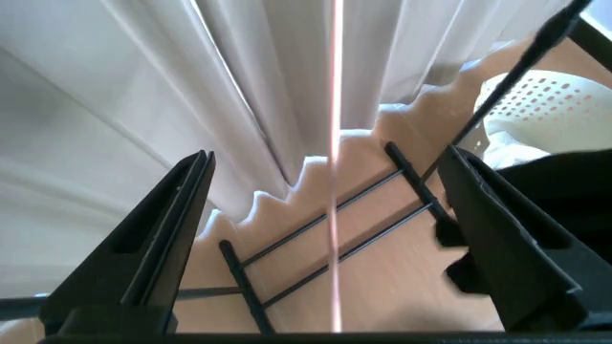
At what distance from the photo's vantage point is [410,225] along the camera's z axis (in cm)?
116.6

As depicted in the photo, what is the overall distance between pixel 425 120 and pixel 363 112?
34.2cm

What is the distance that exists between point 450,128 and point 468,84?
0.785 feet

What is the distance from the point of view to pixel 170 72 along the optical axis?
24.27 inches

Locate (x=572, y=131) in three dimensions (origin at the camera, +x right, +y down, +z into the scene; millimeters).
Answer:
(912, -142, 1046)

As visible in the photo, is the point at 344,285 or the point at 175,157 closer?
the point at 175,157

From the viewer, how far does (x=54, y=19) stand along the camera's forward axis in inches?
15.78

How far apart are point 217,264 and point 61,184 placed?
2.207 ft

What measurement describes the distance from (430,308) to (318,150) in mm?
685

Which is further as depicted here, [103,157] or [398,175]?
[398,175]

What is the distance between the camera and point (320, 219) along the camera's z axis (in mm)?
1204

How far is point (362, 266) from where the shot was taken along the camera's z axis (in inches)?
44.66

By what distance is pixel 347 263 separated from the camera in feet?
3.750

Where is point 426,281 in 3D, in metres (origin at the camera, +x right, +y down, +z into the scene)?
(0.431, 0.380, 1.090)

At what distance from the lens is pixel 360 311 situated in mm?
1080

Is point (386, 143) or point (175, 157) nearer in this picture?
point (175, 157)

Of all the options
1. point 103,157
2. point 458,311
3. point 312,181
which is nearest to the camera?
point 103,157

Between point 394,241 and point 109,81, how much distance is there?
3.288ft

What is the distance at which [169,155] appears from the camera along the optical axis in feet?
2.392

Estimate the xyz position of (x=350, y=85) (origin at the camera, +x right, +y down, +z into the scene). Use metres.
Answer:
(0.150, -0.280, 0.992)

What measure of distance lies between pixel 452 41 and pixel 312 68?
23.07 inches

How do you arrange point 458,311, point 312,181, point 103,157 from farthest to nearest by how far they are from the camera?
point 312,181 → point 458,311 → point 103,157

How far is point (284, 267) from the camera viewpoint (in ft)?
3.803
